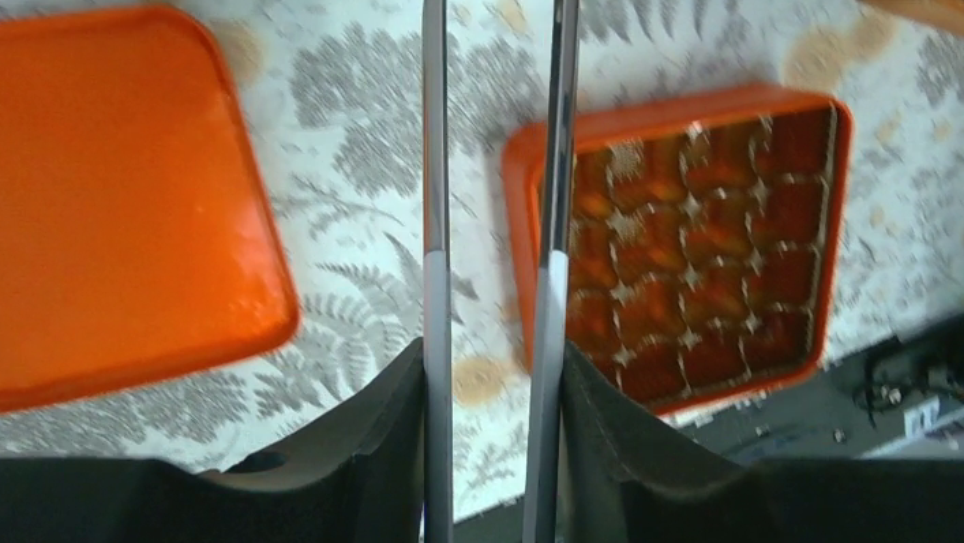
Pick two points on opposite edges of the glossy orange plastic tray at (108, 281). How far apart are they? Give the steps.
Physical span ~ 19.6 cm
Edge pixels: (67, 15), (117, 388)
Apparent span = sqrt((117 - 67)**2 + (388 - 15)**2) = 376 px
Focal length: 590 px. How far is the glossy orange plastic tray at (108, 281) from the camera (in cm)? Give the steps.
Depth = focal length * physical span / apparent span = 590 * 19.6 / 376 = 30.8 cm
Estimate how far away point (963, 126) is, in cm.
40.6
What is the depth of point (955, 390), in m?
0.483
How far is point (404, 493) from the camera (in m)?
0.104
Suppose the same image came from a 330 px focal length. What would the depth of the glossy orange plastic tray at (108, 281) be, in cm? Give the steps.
Depth = focal length * physical span / apparent span = 330 * 19.6 / 376 = 17.2 cm
